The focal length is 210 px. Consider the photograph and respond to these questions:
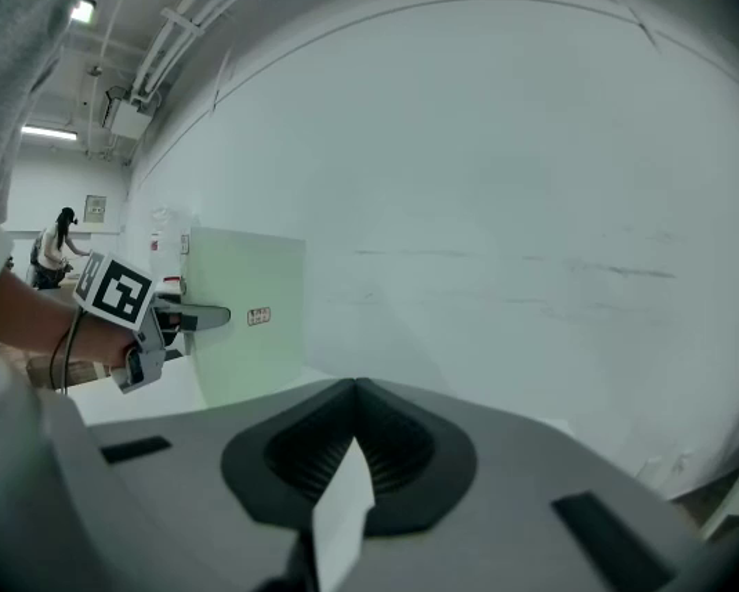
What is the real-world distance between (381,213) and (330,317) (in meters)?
0.375

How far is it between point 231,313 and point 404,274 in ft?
1.457

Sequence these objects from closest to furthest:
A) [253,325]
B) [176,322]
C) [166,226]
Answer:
[176,322] < [253,325] < [166,226]

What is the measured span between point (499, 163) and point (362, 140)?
16.59 inches

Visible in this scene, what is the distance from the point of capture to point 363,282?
2.095 feet

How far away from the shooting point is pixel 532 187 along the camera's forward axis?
428 millimetres

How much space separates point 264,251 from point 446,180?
49.7cm

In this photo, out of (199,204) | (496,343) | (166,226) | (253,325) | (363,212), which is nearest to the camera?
(253,325)

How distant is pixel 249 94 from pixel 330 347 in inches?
54.50

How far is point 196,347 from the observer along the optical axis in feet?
0.838

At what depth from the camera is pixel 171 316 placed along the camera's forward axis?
0.617ft

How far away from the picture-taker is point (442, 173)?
510 mm

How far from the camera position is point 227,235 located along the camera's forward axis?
268mm

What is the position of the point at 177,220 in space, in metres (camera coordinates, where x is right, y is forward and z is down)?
(-1.096, 0.865, -0.412)

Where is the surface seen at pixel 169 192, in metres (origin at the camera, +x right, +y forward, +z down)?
(-1.678, 1.173, -0.837)

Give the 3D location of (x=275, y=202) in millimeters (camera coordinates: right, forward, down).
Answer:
(-372, 729, -369)

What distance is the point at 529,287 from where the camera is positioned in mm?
471

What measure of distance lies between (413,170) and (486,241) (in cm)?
28.3

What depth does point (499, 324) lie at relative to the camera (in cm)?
51.2

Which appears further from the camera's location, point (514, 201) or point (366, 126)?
point (366, 126)

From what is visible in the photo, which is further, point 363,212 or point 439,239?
point 363,212

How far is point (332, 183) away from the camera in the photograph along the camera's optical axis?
63.1 centimetres

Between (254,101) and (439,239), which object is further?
(254,101)
